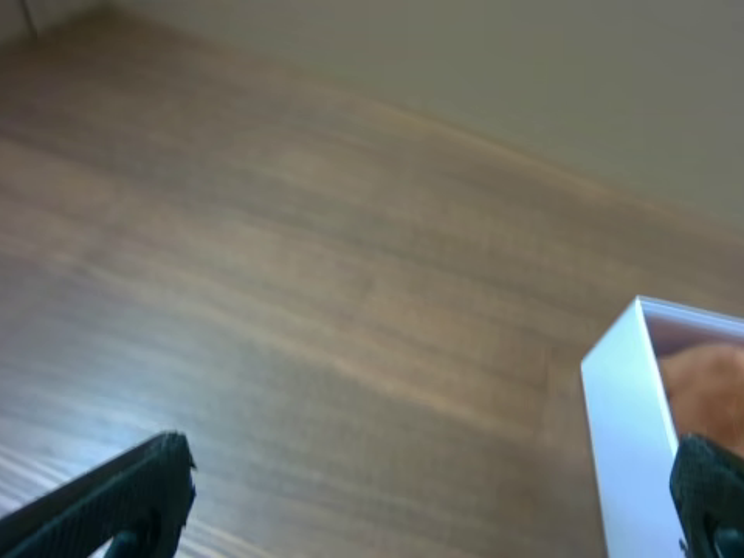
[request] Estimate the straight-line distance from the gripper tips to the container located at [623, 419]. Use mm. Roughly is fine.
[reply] around 286 mm
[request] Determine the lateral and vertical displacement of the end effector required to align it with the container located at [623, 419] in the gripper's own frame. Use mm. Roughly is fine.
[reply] 129 mm right, then 164 mm down
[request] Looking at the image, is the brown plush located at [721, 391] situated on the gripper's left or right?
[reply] right
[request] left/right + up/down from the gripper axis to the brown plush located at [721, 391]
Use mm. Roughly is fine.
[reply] 194 mm right, then 144 mm down
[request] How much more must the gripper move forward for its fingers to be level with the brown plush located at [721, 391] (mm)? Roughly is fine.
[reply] around 200 mm
